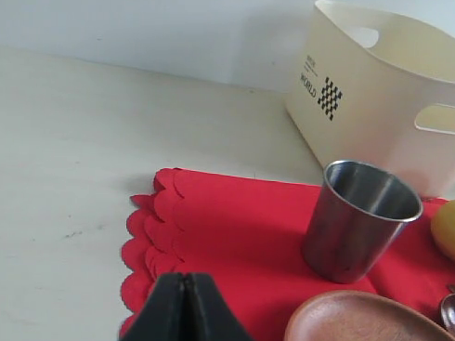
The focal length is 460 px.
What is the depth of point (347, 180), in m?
0.380
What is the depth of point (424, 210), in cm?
48.7
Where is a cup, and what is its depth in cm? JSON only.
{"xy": [357, 220], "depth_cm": 33.0}
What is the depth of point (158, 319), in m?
0.090
